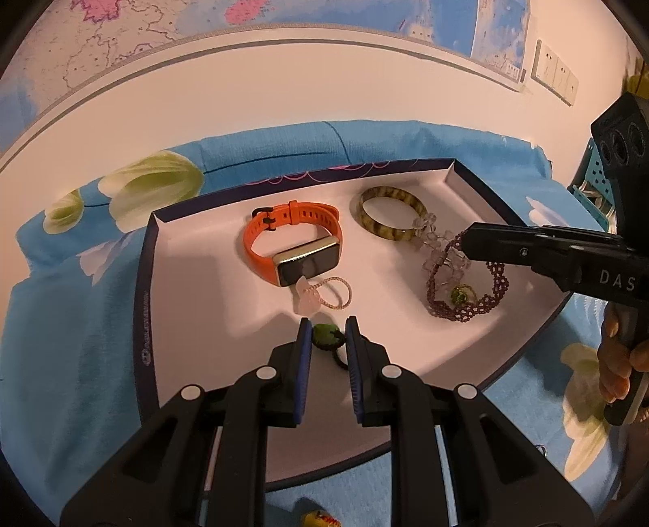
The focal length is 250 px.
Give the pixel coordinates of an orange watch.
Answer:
[292,239]

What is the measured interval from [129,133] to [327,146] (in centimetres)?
21.2

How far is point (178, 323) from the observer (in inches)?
5.16

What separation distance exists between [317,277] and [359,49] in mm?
232

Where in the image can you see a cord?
(321, 294)

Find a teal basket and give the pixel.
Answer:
(592, 191)

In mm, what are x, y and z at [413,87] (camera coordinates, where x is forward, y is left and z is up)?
(231, -104, 207)

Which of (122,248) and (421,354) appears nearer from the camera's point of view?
(421,354)

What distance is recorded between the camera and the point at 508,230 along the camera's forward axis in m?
0.109

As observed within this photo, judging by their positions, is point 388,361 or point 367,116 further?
point 367,116

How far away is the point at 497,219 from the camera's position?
0.200 m

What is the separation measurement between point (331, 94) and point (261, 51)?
8.8cm

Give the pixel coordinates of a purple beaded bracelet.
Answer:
(464, 314)

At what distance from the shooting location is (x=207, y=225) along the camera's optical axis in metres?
0.178

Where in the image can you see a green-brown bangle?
(390, 219)

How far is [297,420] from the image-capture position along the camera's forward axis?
0.218 feet

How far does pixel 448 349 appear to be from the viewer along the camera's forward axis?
0.132m

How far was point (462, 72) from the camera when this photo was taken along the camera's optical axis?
0.221 metres

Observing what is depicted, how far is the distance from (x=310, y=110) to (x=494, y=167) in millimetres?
307

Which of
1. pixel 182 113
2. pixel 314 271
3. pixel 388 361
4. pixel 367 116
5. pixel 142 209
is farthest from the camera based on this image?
pixel 367 116

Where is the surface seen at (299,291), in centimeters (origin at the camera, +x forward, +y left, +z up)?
(14.6, 1.6, -1.8)

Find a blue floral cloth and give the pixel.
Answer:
[61,345]

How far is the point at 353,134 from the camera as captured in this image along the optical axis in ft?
0.787
